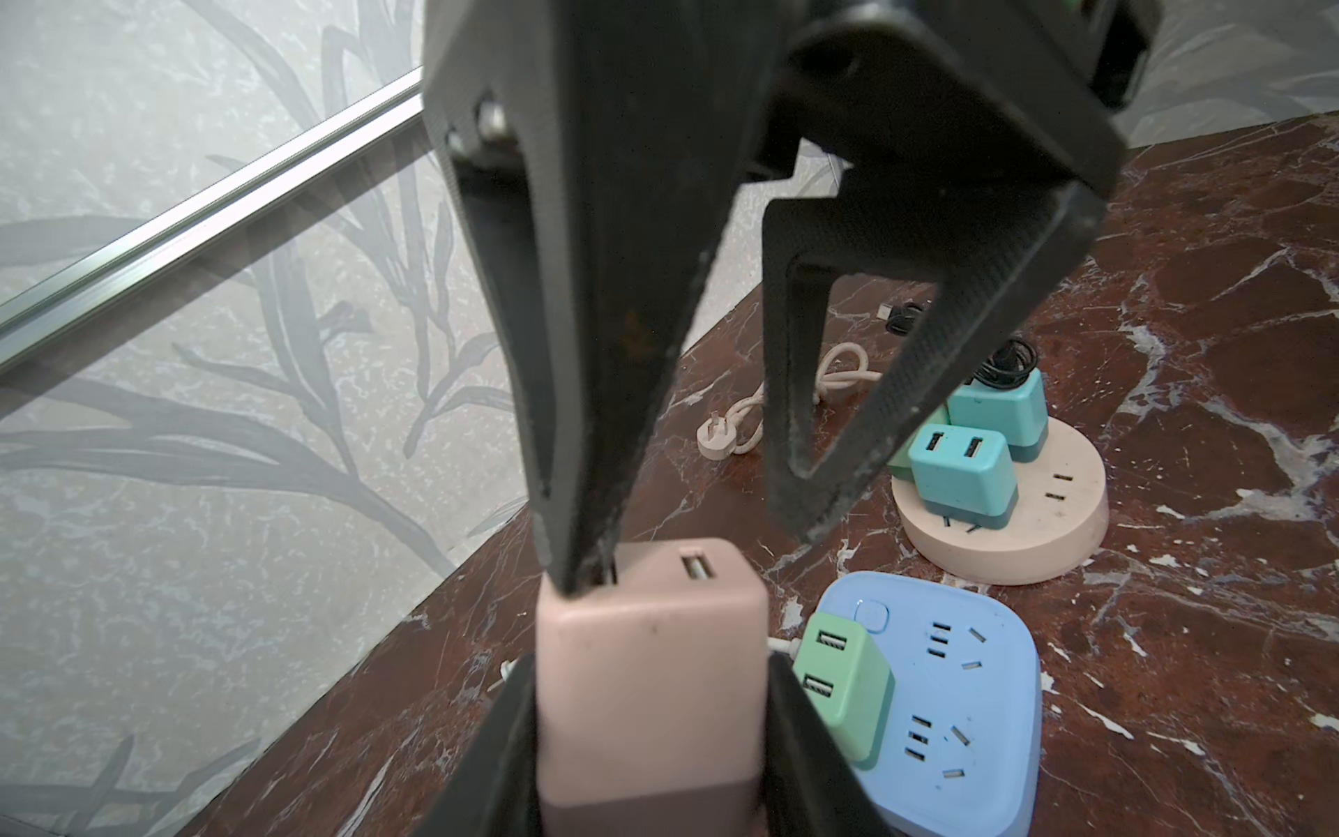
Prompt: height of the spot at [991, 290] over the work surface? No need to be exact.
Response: 22 cm

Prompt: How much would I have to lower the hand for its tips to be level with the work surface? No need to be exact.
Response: 19 cm

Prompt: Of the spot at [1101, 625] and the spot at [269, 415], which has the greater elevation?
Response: the spot at [269, 415]

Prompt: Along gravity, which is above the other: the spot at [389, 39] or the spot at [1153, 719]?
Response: the spot at [389, 39]

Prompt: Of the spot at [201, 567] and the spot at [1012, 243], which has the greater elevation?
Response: the spot at [1012, 243]

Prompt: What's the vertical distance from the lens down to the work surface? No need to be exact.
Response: 27 cm

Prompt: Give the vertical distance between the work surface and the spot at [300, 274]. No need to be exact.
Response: 32 cm

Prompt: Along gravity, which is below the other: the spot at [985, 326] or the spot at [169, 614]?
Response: the spot at [169, 614]

